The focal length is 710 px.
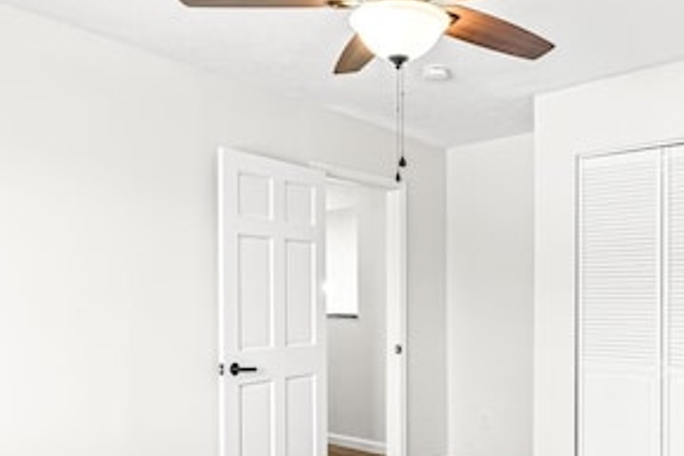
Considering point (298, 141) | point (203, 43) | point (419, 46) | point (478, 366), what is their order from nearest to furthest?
point (419, 46), point (203, 43), point (298, 141), point (478, 366)

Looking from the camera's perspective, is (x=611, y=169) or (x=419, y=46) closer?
(x=419, y=46)

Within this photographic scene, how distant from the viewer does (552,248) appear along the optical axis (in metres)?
4.15

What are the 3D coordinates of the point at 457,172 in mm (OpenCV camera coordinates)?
(923, -420, 5608)

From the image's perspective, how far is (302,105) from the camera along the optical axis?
4.42 m

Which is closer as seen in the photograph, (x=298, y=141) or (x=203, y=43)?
(x=203, y=43)

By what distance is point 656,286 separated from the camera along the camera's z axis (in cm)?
374

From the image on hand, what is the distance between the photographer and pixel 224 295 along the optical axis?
369cm

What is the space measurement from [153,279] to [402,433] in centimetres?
234

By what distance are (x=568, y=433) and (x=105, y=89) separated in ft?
10.1

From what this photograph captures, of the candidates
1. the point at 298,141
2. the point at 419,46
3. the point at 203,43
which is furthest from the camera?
the point at 298,141

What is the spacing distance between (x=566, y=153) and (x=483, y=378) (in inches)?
79.3

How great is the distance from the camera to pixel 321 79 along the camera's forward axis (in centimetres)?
403

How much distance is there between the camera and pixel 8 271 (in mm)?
3014

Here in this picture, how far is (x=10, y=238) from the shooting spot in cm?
304

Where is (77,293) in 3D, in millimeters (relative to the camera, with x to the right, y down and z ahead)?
(-1175, 305, 3221)

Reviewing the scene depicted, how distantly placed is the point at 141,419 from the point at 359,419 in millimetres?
3036

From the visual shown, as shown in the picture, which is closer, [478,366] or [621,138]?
[621,138]

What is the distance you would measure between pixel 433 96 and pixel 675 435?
2372 mm

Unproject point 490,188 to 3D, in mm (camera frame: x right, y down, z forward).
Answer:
(1148, -281, 5408)

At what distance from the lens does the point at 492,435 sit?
5227 mm

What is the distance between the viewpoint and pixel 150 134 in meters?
3.59

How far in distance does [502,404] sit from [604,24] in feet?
9.82
